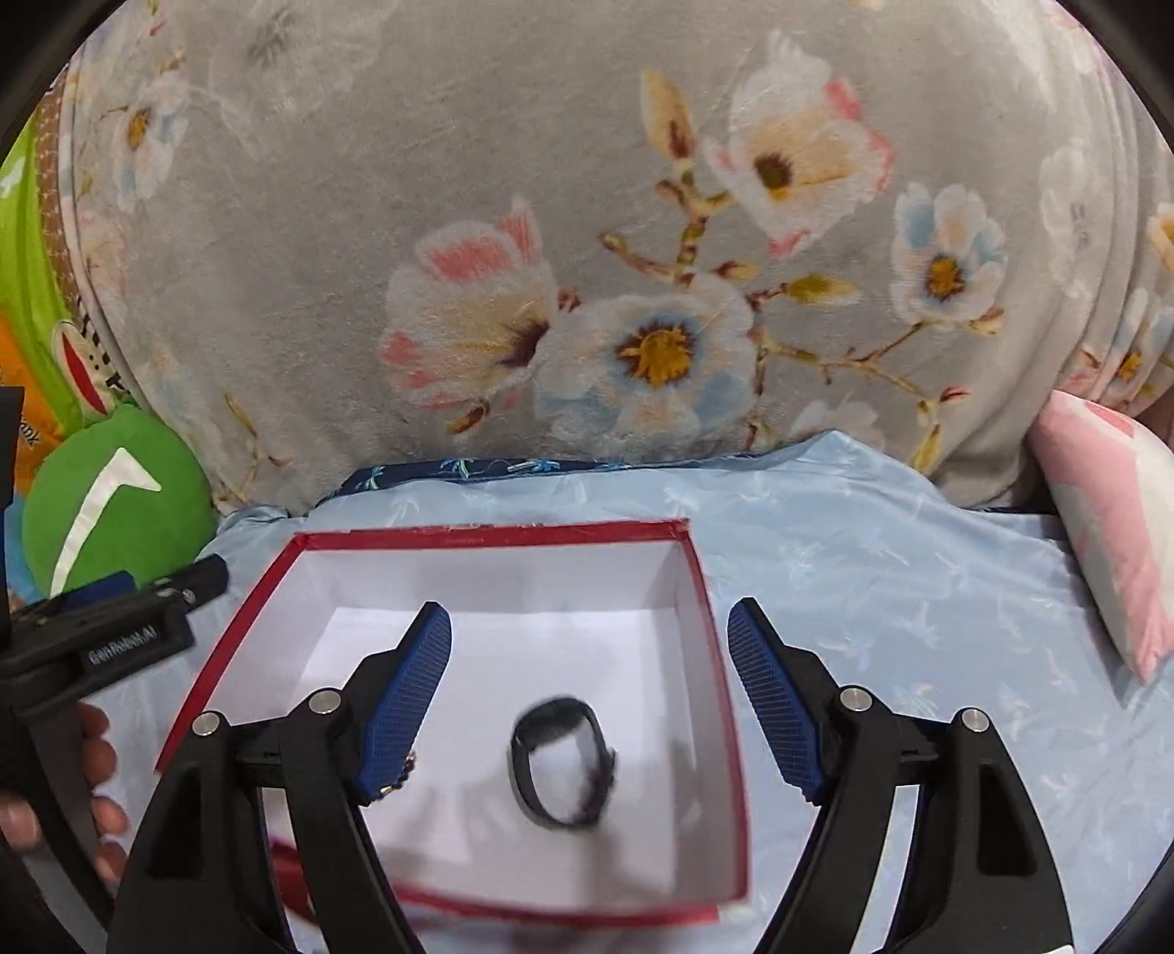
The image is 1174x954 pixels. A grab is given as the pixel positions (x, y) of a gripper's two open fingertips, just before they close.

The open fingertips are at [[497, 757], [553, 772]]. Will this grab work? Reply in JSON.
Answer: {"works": true}

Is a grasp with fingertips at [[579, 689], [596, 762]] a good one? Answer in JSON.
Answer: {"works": true}

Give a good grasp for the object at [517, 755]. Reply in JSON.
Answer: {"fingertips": [[498, 768], [550, 766]]}

